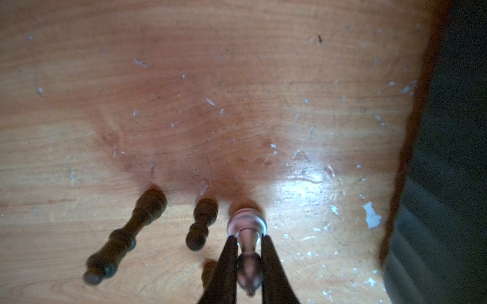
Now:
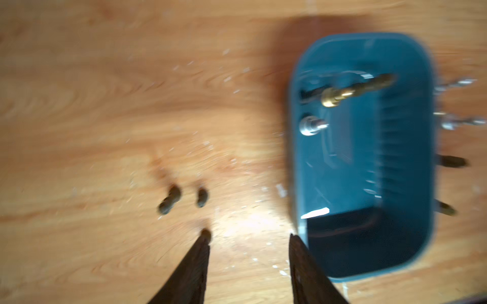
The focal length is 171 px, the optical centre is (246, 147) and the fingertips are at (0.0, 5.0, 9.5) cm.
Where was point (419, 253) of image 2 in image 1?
out of view
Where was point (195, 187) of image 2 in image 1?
[191, 194]
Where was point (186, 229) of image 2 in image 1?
[179, 257]
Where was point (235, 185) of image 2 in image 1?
[269, 199]
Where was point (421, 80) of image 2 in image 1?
out of view
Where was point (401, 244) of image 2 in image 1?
out of view
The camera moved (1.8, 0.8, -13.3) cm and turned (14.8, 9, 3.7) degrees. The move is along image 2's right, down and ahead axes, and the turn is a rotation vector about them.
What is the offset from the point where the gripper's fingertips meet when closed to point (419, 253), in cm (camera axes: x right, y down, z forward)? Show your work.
Match in image 1: out of view, so can't triangulate
Depth ≈ 20.0 cm
Right of the camera ≈ 20.4 cm
Down from the camera ≈ 11.8 cm
From the fingertips = (right, down, depth) − fingertips = (20.4, 11.8, 20.0) − (0.0, 5.0, 9.5) = (20.4, 6.8, 10.5) cm
Between the fingers? no
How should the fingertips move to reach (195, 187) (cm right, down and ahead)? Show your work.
Match in image 1: (191, 194)
Lens distortion: small
With the camera's turn undone = (191, 194) rotated by (-14.8, -9, -3.7) degrees = (156, 257)
Shift in y = 257 − 187 = 70 px
Pixels from centre = 257 − 147 = 110 px
Depth = (focal length × move down − pixels from centre × move ahead) / shift = (171 × 0.8 − 110 × (-13.3)) / 70 = (136.8 − (-1463)) / 70 = 1599.8 / 70 = 22.9 cm
Right of the camera ≈ -6.9 cm
Down from the camera ≈ 5.1 cm
From the fingertips = (right, down, depth) − fingertips = (-6.9, 5.1, 22.9) − (0.0, 5.0, 9.5) = (-6.9, 0.1, 13.4) cm
Between the fingers? no
